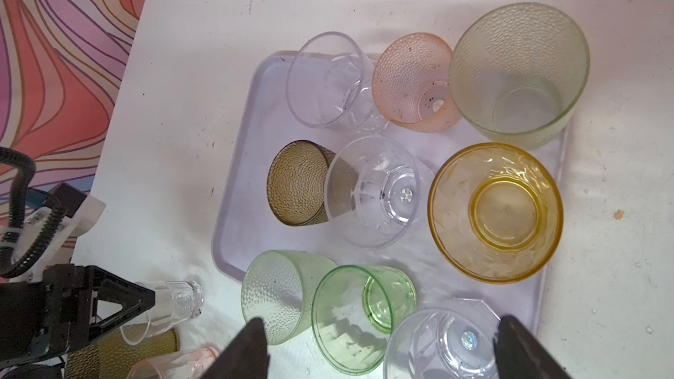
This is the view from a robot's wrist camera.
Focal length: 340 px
Q1. how far ahead of the gripper tips is the tray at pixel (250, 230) along its axis
Answer in metres.
A1. 0.273

Q2. How far left or right of the fingertips is the tray? Answer in metres. Positive means right.
A2. -0.154

